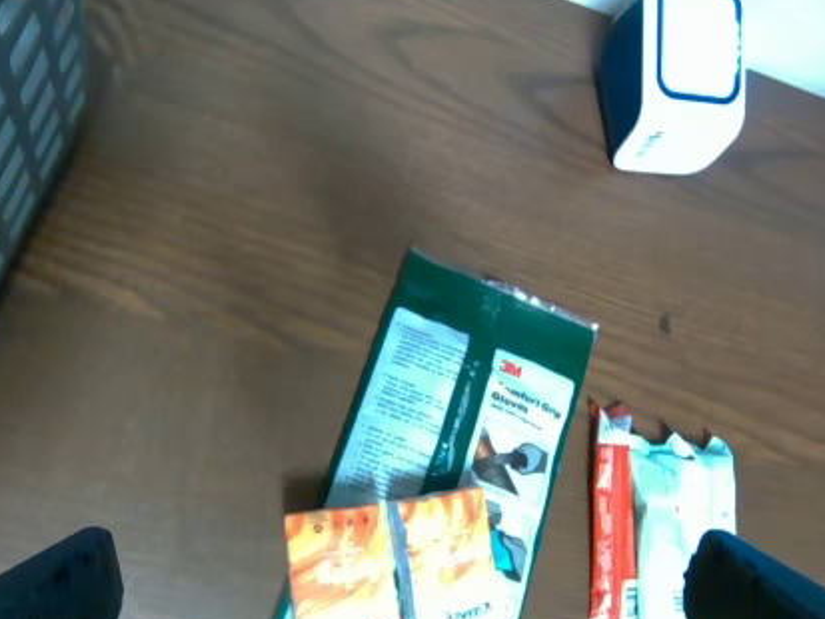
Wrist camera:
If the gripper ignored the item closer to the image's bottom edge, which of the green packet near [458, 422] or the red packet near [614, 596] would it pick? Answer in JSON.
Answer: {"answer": "the green packet"}
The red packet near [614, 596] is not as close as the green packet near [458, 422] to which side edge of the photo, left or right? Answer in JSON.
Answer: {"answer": "left"}
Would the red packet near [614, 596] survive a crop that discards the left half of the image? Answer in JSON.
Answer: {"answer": "yes"}
